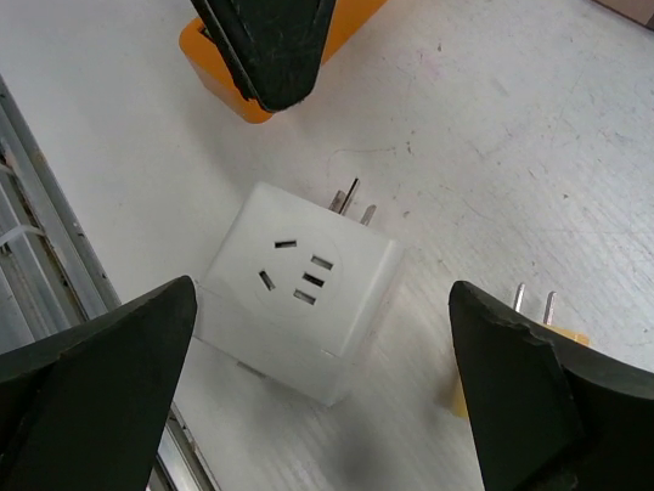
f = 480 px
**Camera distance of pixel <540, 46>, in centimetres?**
23.1 centimetres.

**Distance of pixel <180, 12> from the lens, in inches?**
10.5 inches.

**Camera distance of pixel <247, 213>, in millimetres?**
167 millimetres.

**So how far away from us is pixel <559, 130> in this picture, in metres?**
0.219 metres.

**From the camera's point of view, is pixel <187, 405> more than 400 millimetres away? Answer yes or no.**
No.

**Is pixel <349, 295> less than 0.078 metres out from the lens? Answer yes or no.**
No.

